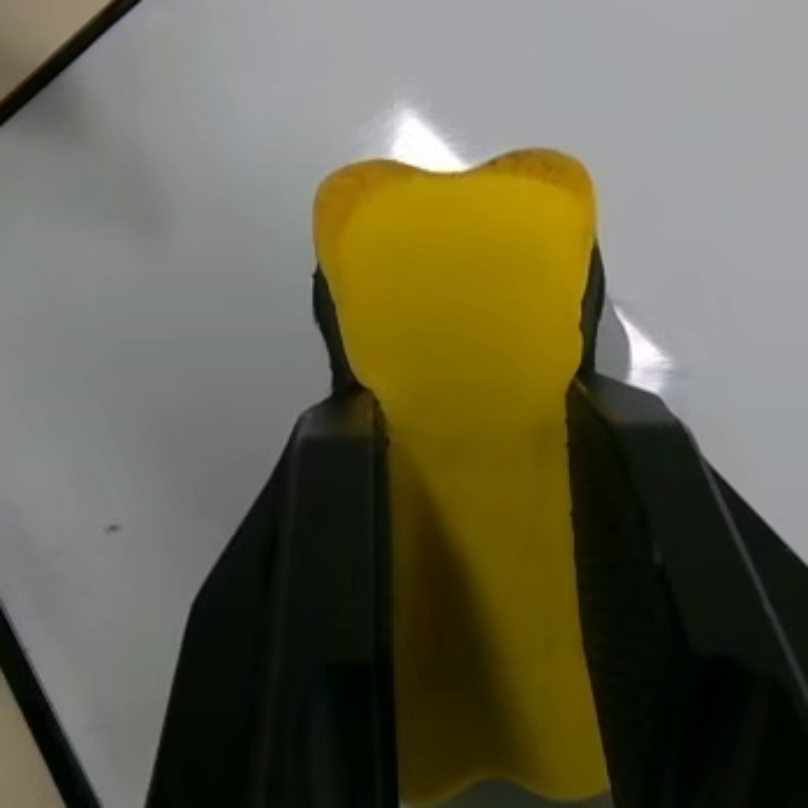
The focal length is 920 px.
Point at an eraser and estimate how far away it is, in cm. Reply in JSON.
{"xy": [461, 357], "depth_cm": 9.7}
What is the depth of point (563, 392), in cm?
9.7
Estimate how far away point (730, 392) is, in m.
0.122
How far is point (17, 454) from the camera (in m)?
0.150
